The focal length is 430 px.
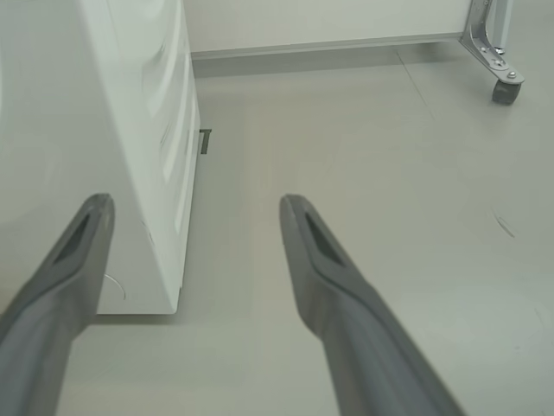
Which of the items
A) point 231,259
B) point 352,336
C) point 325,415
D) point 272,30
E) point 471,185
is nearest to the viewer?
point 352,336

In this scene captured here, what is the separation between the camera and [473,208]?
65.8 centimetres

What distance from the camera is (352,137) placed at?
2.569 ft

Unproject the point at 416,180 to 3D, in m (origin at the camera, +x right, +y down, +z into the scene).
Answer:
(0.201, -0.042, 0.701)

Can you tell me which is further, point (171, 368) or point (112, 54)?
point (171, 368)

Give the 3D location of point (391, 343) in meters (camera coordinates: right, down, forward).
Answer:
(0.018, 0.022, 0.076)

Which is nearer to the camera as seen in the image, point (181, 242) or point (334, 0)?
point (181, 242)

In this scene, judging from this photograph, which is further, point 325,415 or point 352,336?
point 325,415

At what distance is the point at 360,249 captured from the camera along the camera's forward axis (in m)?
0.593

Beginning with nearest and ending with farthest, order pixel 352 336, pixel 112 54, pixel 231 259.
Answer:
pixel 352 336, pixel 112 54, pixel 231 259

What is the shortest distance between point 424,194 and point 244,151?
285mm

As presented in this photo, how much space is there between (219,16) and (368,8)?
0.937 feet

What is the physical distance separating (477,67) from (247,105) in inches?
18.70

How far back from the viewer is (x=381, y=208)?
653 millimetres

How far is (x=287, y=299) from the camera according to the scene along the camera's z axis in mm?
525

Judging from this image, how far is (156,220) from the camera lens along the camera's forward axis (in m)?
0.398

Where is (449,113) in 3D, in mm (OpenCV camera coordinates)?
(296, -168, 836)

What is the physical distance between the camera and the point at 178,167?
53.4 centimetres

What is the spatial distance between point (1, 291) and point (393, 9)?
0.838 metres

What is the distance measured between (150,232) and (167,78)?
0.670 ft

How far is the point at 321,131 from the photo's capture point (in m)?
0.794

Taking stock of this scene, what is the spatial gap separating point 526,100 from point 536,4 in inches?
20.77

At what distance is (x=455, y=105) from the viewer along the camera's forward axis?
85.3cm
